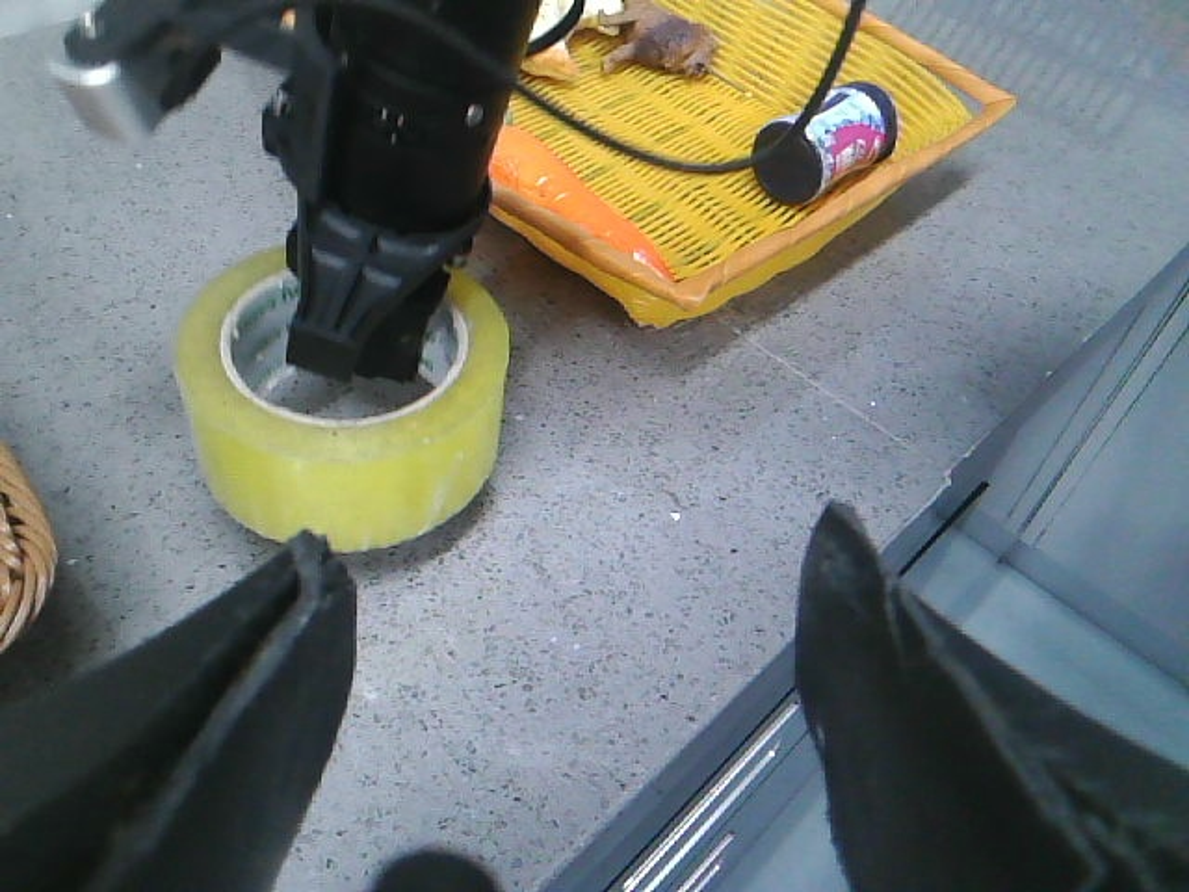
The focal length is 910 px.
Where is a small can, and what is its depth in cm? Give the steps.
Position in the image: (851, 131)
Endpoints: (759, 177), (893, 106)
Size in pixels = sqrt((893 - 759)^2 + (177 - 106)^2) = 152 px
Physical size: about 8.7 cm
Depth = focal length * physical size / size in pixels = 910 * 8.7 / 152 = 52.1 cm
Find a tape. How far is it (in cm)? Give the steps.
Position in the image: (361, 465)
Endpoints: (177, 382), (499, 425)
Size in pixels = sqrt((499 - 177)^2 + (425 - 382)^2) = 325 px
Physical size: about 11.0 cm
Depth = focal length * physical size / size in pixels = 910 * 11.0 / 325 = 30.8 cm
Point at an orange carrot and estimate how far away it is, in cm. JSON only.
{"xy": [526, 166], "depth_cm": 46.8}
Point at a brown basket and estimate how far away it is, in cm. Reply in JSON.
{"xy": [26, 537], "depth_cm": 27.1}
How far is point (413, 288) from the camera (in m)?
0.30
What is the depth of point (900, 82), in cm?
54.6
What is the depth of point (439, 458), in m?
0.31
